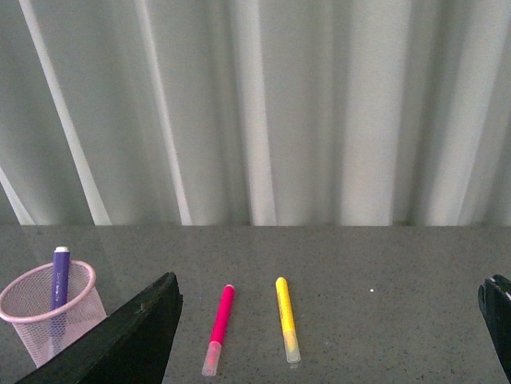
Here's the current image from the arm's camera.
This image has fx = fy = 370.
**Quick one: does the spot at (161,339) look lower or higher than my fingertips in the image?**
lower

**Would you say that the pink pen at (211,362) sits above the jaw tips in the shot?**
no

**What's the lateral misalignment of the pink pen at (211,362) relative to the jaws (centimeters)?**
left 10 centimeters

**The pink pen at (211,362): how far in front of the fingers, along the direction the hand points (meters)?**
0.18 meters

